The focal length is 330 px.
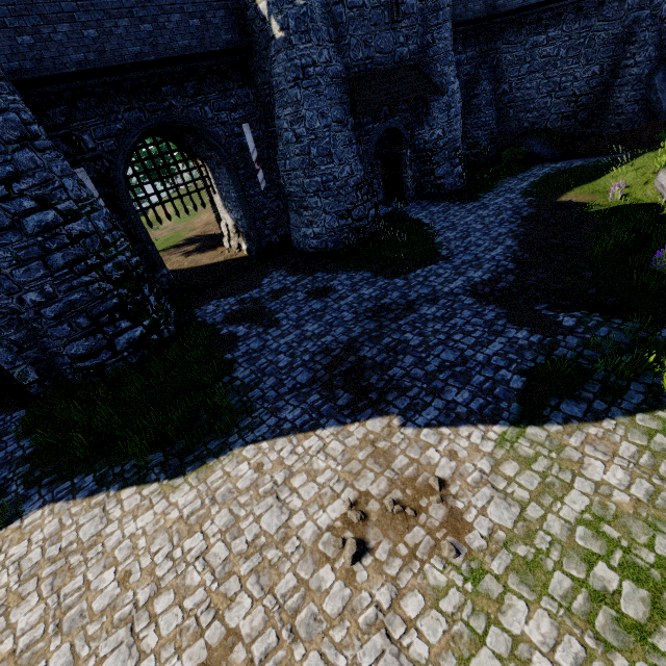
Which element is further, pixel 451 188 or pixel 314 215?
pixel 451 188

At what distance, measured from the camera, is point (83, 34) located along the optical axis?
1095cm

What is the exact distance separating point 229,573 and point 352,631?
2.16 m

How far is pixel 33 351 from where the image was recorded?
1071cm

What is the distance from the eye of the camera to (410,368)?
8477mm

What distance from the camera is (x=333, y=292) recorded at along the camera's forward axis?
13.1 m

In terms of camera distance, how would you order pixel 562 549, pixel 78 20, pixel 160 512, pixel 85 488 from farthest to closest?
pixel 78 20 → pixel 85 488 → pixel 160 512 → pixel 562 549

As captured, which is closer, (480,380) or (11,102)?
(480,380)

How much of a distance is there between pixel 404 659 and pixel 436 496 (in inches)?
85.8

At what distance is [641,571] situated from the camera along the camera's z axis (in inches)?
178

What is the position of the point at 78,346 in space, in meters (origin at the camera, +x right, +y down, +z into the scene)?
(-8.24, 0.42, 10.79)

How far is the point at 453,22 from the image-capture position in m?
19.3

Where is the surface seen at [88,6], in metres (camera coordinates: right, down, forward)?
(-7.92, -10.59, 10.80)

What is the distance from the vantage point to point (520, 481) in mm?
5750

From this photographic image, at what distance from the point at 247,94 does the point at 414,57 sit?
28.3ft

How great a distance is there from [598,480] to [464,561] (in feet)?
8.80

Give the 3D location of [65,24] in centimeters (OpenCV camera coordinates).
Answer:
(-853, -982, 1060)

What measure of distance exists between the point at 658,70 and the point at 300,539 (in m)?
29.9

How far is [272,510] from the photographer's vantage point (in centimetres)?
620

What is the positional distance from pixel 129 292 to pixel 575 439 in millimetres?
12946

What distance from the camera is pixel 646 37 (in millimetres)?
18750

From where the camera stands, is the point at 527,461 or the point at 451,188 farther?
the point at 451,188

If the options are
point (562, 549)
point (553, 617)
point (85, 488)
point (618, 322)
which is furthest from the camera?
point (618, 322)
